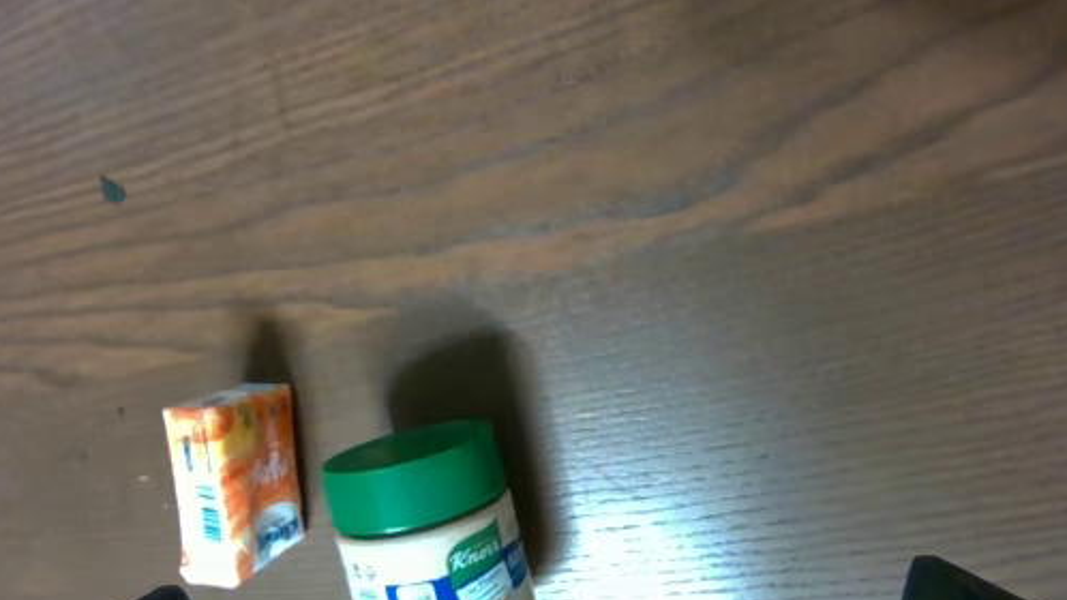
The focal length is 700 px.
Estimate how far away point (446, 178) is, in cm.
27.0
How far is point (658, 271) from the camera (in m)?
0.254
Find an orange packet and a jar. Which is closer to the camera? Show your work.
Orange packet: pixel (230, 431), depth ≈ 27.5 cm
Jar: pixel (416, 487), depth ≈ 23.1 cm
Depths: 23.1 < 27.5
Closer to the camera: jar
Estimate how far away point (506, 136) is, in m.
0.260
